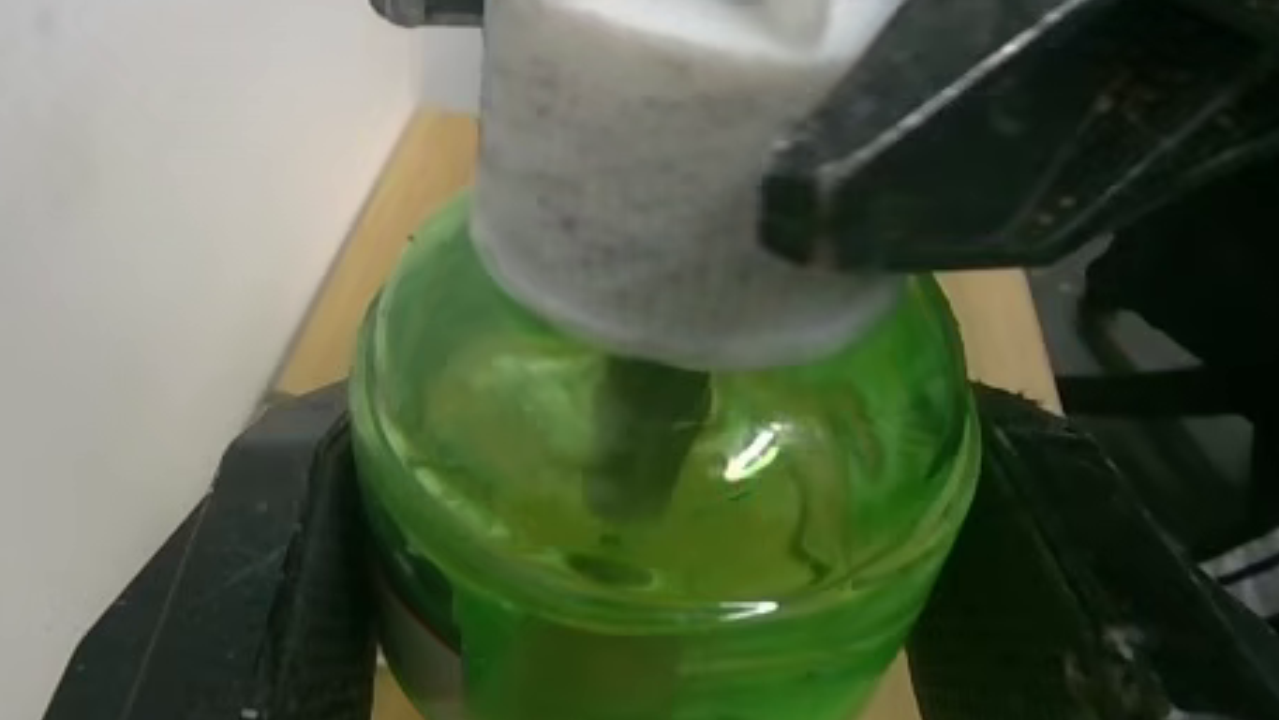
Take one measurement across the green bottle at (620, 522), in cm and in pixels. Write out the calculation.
Physical size ≈ 3.7 cm
Edges: (360, 479), (934, 574)
Apparent size = √((934 − 360)² + (574 − 479)²) = 582 px
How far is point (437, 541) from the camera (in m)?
0.067
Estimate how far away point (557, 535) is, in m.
0.064
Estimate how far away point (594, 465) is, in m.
0.064
